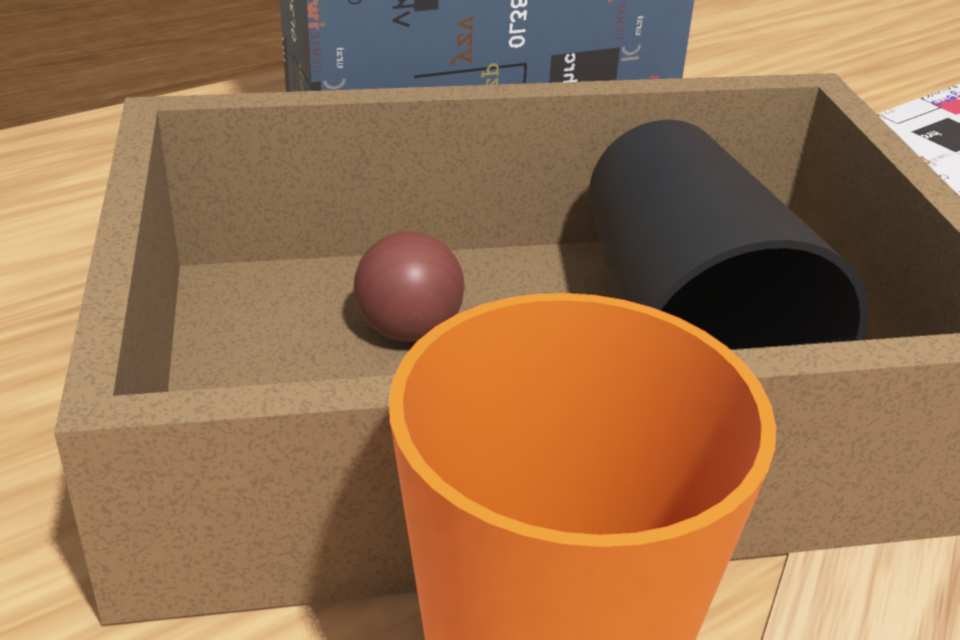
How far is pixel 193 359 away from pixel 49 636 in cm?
12.7

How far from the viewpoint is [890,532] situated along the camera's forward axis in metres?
0.362

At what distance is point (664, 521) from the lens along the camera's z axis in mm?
288

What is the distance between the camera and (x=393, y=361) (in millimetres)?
428

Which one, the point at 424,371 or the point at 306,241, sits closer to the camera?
the point at 424,371

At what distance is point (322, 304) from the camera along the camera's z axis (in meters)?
0.457

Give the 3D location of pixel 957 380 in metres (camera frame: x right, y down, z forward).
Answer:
(0.139, 0.018, 0.326)

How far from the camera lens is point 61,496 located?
0.371m

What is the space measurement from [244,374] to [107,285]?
9.1cm

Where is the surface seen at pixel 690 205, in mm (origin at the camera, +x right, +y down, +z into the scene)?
(72, -39, 383)

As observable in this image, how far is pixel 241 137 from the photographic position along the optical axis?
0.446 meters

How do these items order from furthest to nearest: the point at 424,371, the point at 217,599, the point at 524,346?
the point at 217,599
the point at 524,346
the point at 424,371

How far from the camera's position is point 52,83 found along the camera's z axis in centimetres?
277.4

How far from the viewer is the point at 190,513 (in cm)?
30.7

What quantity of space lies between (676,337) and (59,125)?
43.2cm

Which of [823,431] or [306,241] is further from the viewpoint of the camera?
[306,241]

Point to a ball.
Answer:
(408, 285)

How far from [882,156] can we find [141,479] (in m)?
0.296
